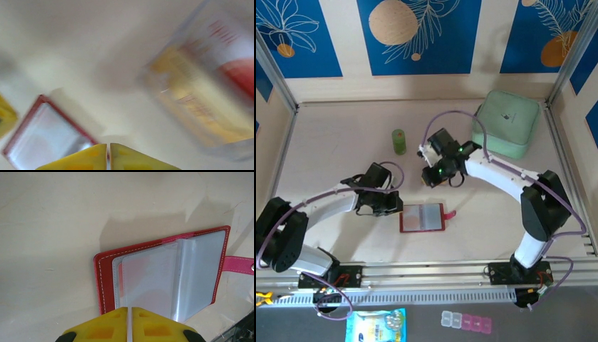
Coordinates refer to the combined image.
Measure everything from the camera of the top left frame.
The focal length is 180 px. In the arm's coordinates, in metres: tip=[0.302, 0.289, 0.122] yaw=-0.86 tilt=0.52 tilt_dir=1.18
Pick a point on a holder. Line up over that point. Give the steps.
Holder: pixel (47, 138)
Spot straight below the gripper: (132, 118)
Offset right in the image ~ -0.101 m
Offset up in the image ~ -0.028 m
Image right, in the arm's axes = (cos(yaw), sin(yaw)) = (cos(-0.86), sin(-0.86)) = (0.652, -0.758)
Image up, in the arm's axes = (-sin(yaw), cos(yaw)) = (0.758, 0.652)
Move = offset right * image right + offset up * image up = -0.101 * (0.652, -0.758) + (-0.028) * (0.758, 0.652) = (-0.087, 0.058) m
Target = tip + move = (0.302, 0.289) + (-0.087, 0.058) = (0.215, 0.347) m
Distance to move = sqrt((-0.087)**2 + 0.058**2) = 0.105 m
Lined up already (within 0.02 m)? 0.105 >= 0.02, so no
